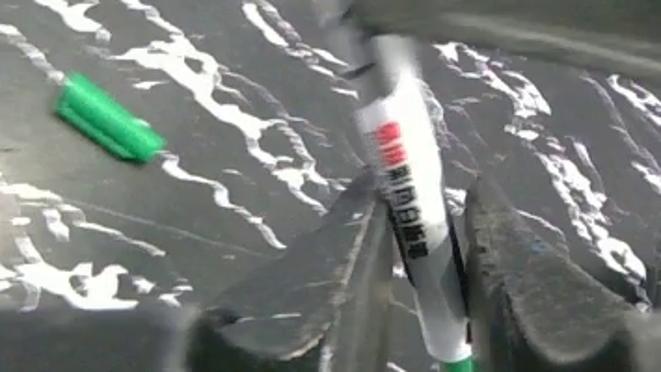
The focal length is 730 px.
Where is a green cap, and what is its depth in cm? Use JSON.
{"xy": [86, 106], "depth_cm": 26.7}
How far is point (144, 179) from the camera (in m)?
0.280
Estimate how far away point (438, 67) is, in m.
0.430
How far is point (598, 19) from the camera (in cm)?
10.6
